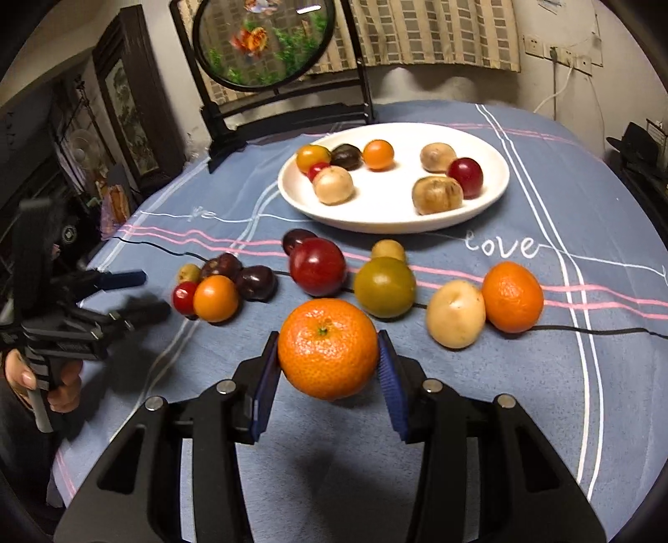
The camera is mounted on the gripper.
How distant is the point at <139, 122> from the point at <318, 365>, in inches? 71.3 inches
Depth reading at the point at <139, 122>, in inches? 41.6 inches
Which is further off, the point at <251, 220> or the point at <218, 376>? The point at <251, 220>
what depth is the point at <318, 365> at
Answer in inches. 3.7 inches
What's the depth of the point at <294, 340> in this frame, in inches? 3.9 inches
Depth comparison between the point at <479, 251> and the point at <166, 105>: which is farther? The point at <166, 105>
